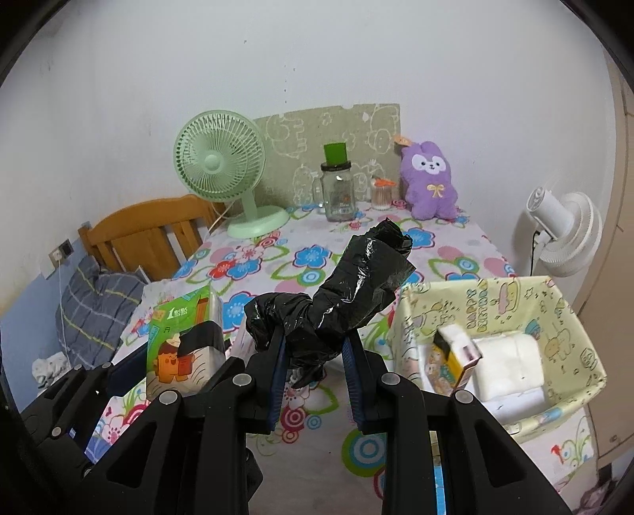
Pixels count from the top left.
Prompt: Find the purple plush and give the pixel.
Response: column 430, row 186

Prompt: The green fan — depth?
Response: 447 millimetres

